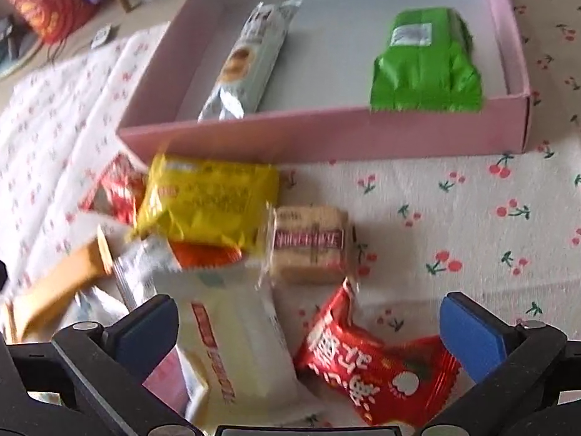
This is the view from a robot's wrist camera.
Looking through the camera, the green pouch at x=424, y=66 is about 22.3 cm away.
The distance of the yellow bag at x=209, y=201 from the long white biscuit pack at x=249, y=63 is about 10.7 cm.
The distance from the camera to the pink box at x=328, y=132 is 25.4 cm.
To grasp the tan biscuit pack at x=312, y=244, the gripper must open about 4.1 cm.
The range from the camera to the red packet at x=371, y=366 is 17.7 cm.
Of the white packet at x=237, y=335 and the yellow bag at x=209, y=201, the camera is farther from the yellow bag.
